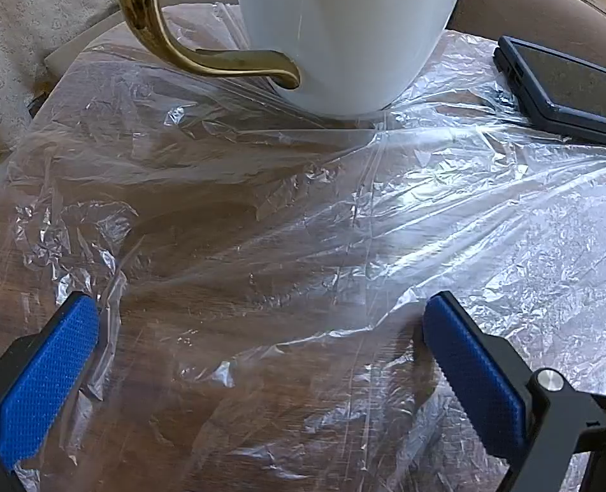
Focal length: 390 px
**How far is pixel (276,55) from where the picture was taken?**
11.7 cm

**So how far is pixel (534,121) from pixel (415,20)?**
9.3 cm

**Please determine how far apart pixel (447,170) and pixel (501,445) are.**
10.4 cm

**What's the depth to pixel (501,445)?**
6.8 cm

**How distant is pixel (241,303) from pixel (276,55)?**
8.0 cm

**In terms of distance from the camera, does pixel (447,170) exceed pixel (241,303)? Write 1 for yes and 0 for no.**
1

